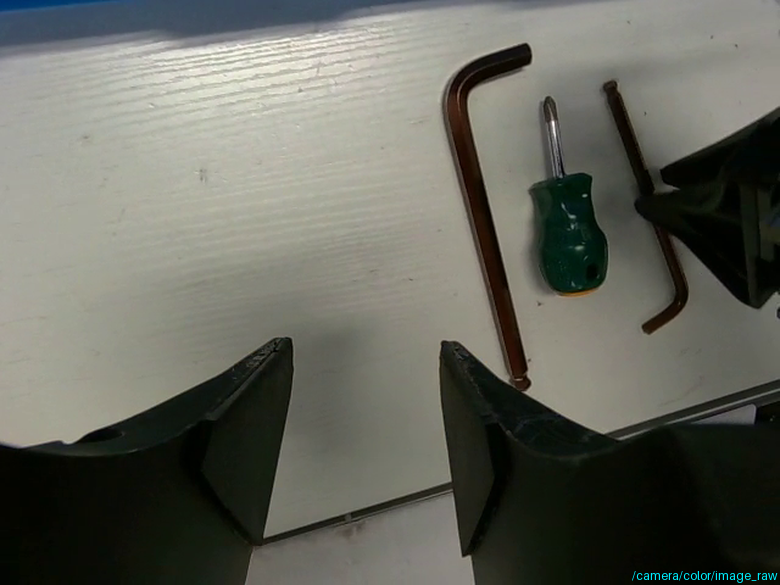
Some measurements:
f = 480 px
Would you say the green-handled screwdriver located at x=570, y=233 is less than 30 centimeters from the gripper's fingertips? Yep
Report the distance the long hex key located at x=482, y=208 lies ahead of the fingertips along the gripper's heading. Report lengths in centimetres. 10.5 centimeters
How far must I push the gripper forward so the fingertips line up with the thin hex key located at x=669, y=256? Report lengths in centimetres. 11.4 centimeters
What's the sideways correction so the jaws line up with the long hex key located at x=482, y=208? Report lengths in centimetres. 5.5 centimeters right
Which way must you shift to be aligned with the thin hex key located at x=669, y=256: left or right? Right
